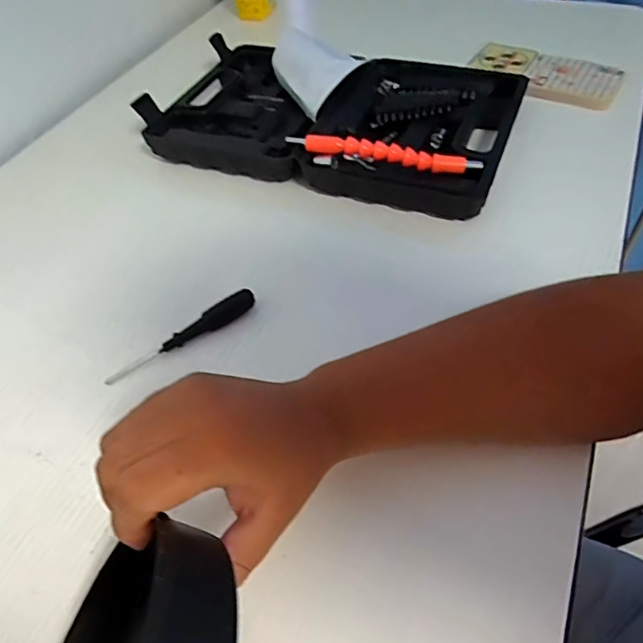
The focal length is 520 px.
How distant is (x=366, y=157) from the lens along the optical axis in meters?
0.45

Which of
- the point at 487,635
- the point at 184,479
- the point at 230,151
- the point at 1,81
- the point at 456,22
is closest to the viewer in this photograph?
the point at 184,479

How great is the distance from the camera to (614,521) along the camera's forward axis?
0.51 metres

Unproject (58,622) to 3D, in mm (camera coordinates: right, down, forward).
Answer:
(-136, 155, 266)

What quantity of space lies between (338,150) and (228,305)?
17.6cm

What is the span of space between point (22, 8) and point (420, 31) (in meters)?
0.88

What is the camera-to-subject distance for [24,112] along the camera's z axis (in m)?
1.29

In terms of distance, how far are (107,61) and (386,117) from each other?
1001 millimetres

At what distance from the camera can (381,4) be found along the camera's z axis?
834 mm

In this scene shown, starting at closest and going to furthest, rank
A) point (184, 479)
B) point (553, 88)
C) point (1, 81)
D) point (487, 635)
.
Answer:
point (184, 479) < point (487, 635) < point (553, 88) < point (1, 81)

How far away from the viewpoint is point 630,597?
1.287 ft

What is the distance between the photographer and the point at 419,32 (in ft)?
2.91

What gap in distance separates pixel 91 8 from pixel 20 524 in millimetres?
1192

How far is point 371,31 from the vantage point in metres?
0.93

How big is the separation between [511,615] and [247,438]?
0.17 meters

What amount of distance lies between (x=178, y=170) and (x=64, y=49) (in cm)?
93.3

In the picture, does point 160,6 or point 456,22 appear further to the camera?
point 160,6

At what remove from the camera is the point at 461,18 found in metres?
0.80

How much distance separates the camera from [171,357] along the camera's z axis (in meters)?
0.37

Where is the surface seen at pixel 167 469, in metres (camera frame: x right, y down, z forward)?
(-0.058, 0.056, 0.196)

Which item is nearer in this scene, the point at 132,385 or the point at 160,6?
the point at 132,385

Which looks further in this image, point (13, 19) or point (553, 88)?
point (13, 19)

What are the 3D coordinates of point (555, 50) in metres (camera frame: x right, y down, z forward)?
(0.390, -0.452, 0.862)
